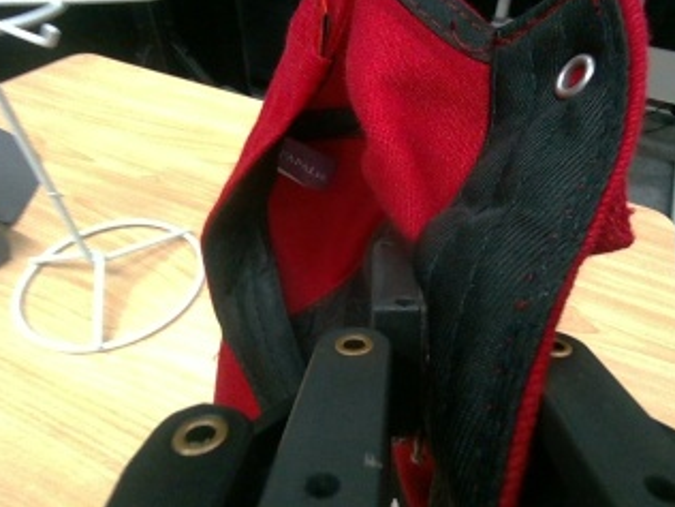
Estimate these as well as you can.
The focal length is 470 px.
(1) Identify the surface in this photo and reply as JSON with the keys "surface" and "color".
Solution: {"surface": "wood-grain tabletop", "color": "light tan"}
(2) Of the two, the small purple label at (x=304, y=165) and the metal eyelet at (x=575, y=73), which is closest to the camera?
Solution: the metal eyelet
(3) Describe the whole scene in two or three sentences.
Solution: A red fabric item with dark lining and a metal eyelet is held upright among black gripper fingers. To the left, a white wire stand with a round base rests on a light wood-grain table. The background beyond the table is mostly dark.
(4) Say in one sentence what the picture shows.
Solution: The picture shows a close view of a red cloth item with dark lining at a black gripper, above a light wood-grain table.
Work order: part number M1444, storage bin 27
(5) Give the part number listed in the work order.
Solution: M1444
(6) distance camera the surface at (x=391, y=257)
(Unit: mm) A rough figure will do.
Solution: about 107 mm
